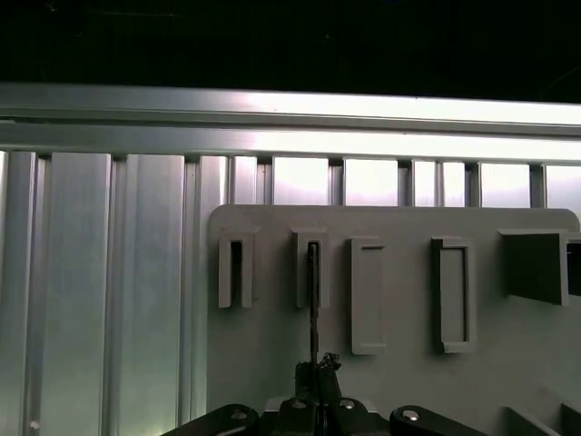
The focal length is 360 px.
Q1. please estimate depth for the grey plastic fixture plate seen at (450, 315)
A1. The camera is 18.5 cm from the grey plastic fixture plate seen at (450, 315).

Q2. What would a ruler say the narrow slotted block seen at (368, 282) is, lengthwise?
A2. Around 5.8 cm, longest side.

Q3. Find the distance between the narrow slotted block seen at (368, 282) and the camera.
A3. 18.4 cm.

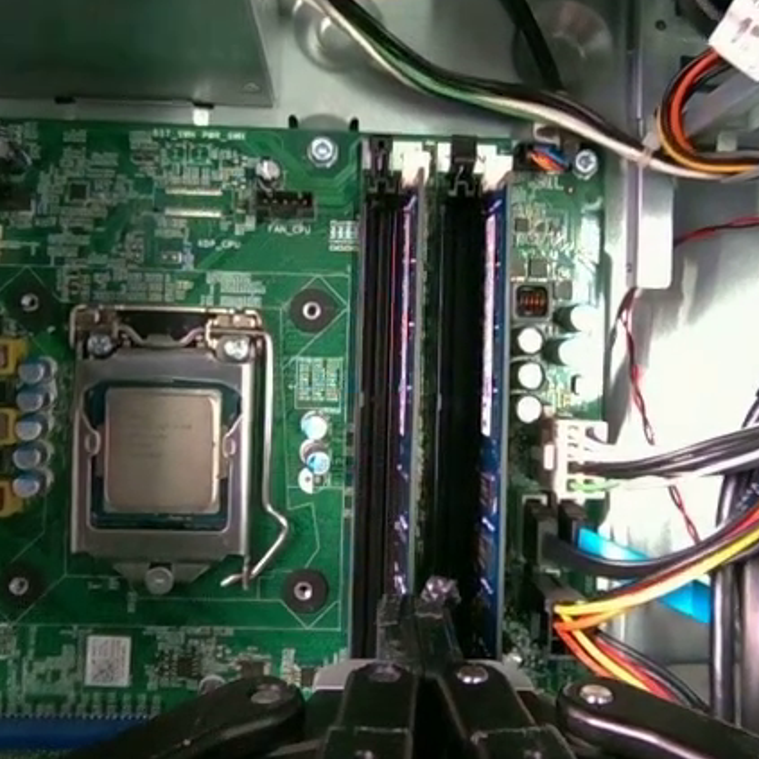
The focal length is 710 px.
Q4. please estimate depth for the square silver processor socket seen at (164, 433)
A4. The camera is 18.5 cm from the square silver processor socket seen at (164, 433).

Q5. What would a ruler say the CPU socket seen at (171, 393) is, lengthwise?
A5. Around 7.2 cm, longest side.

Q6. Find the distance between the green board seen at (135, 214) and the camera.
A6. 19.1 cm.

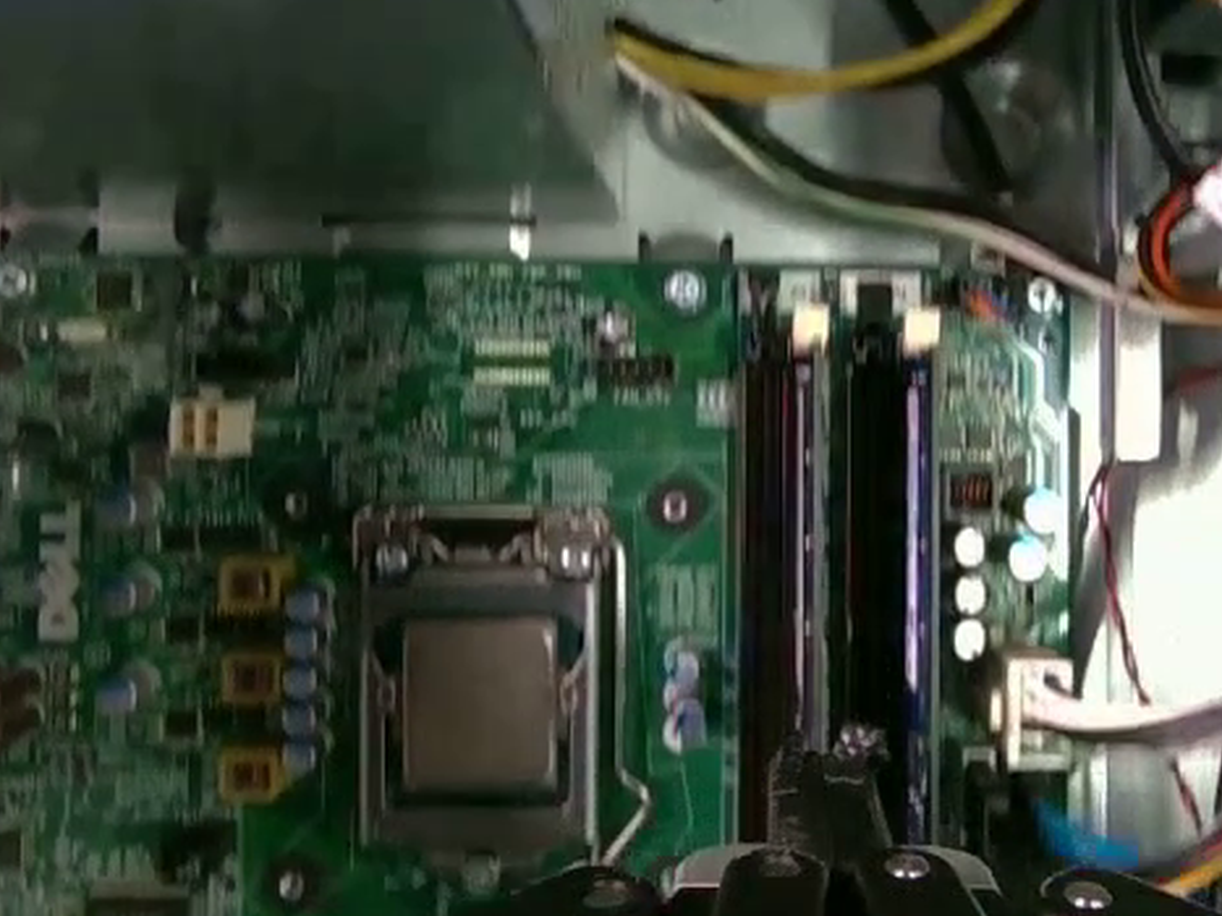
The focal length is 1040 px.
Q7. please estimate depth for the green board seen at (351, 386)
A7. The camera is 20.7 cm from the green board seen at (351, 386).

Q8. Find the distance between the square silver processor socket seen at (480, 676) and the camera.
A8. 20.0 cm.

